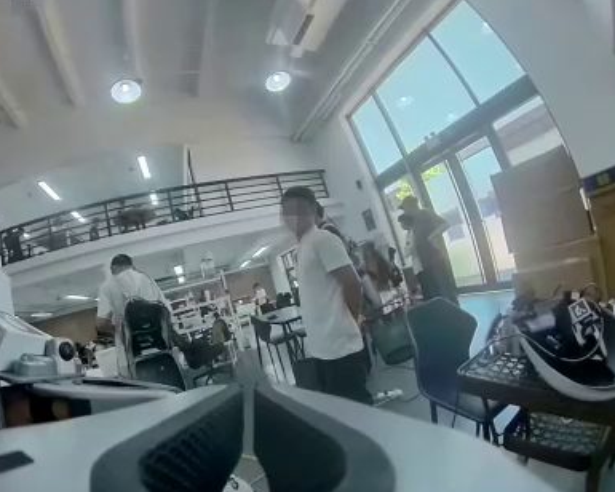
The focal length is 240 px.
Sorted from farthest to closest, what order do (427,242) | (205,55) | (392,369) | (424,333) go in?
(205,55) > (427,242) > (392,369) > (424,333)

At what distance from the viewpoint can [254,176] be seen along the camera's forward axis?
5334 millimetres

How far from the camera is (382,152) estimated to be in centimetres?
512.9

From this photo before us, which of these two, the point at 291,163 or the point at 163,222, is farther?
the point at 291,163

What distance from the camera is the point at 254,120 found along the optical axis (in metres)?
5.512

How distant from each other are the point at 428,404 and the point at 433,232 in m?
1.855

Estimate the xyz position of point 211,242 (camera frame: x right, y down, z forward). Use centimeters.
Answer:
(-191.8, -10.2, 458.5)

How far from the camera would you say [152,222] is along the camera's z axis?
4299mm

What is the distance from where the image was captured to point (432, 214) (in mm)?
2818

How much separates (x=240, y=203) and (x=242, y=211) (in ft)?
0.931

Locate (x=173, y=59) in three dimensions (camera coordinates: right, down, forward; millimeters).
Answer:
(-2450, -3831, 3704)

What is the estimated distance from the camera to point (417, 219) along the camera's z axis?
292.1 cm

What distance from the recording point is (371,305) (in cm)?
414.6

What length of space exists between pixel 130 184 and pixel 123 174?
27.2cm

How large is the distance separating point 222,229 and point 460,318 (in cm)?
429.3

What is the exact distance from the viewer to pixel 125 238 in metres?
3.599

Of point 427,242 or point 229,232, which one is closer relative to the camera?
point 427,242

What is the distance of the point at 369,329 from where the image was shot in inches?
146.62

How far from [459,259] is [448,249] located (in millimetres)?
271

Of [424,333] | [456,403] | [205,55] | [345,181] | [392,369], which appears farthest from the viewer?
[345,181]

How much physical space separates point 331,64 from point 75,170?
595.1cm

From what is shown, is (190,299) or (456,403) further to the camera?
(190,299)

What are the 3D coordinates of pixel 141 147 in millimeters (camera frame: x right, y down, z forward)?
(-3453, -2227, 4229)
